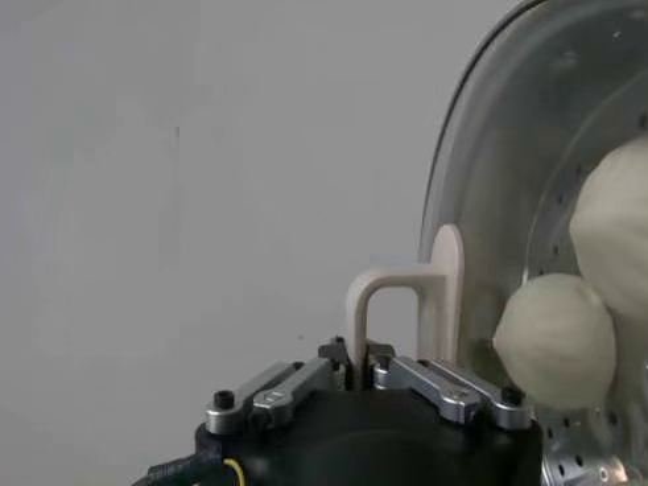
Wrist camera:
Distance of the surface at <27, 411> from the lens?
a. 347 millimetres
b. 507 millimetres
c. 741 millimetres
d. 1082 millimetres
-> b.
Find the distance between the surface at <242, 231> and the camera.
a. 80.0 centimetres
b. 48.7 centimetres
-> b.
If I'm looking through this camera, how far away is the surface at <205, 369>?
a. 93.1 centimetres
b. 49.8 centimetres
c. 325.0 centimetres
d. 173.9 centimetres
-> b.
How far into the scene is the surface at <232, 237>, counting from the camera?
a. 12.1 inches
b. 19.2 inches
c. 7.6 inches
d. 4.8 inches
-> b.
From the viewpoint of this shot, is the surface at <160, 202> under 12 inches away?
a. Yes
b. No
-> b.
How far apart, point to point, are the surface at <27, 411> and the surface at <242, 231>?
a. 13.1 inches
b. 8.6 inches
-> a.
